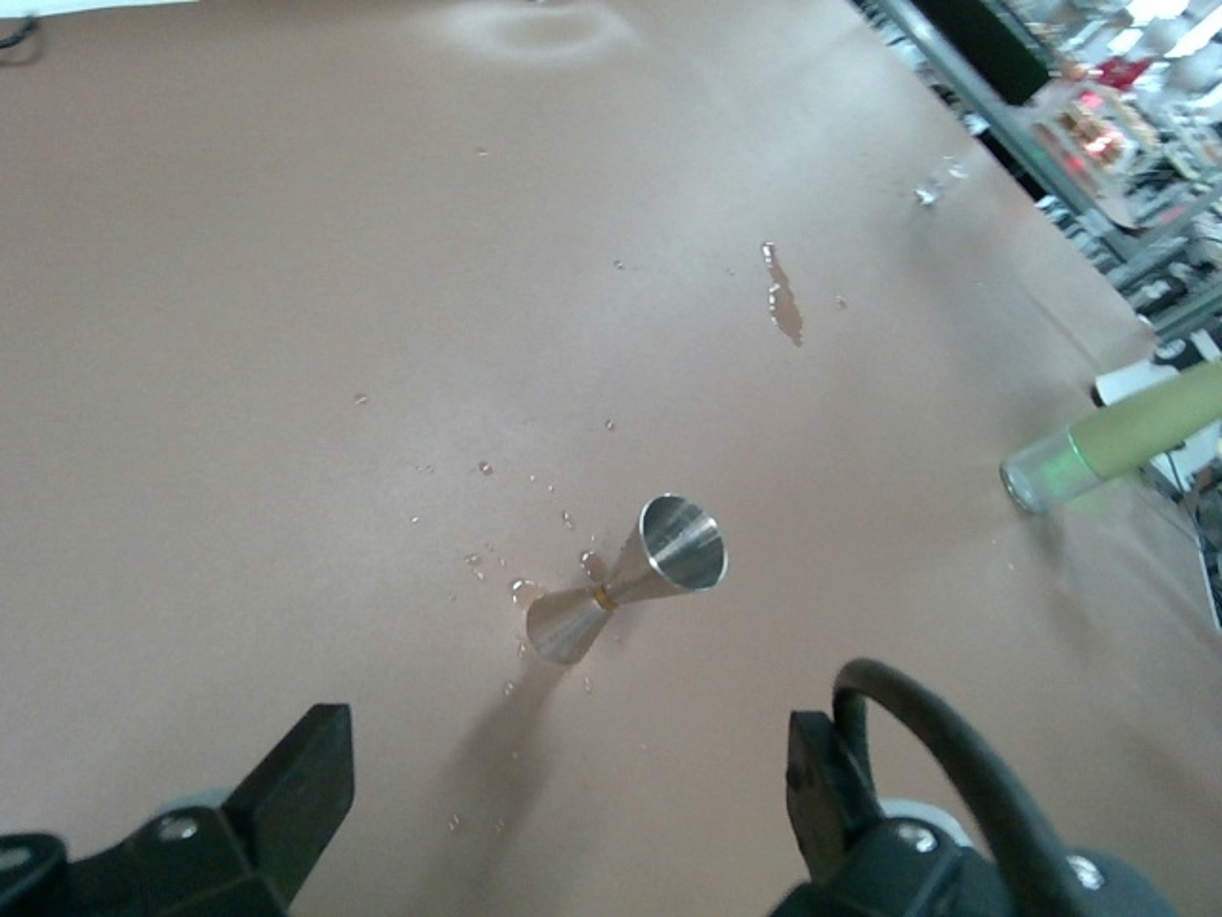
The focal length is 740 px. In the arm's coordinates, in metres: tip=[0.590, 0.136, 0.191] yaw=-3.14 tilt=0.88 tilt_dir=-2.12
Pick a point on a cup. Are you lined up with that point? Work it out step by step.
Cup: at (632, 583)
Spot straight below the gripper: (339, 865)
Error right in the picture ~ 0.087 m
Error up in the picture ~ 0.110 m
Picture right, in the arm's axes = (cos(yaw), sin(yaw)) = (cos(-3.14), sin(-3.14)) = (-1.000, -0.002)
Picture up, in the arm's axes = (-sin(yaw), cos(yaw)) = (0.002, -1.000)
Move = error right * picture right + error up * picture up = 0.087 * (-1.000, -0.002) + 0.110 * (0.002, -1.000) = (-0.087, -0.110) m
Target = tip + move = (0.590, 0.136) + (-0.087, -0.110) = (0.503, 0.026) m
Length of the move = sqrt((-0.087)**2 + (-0.110)**2) = 0.140 m
Lined up (within 0.02 m)? 0.140 >= 0.02, so no
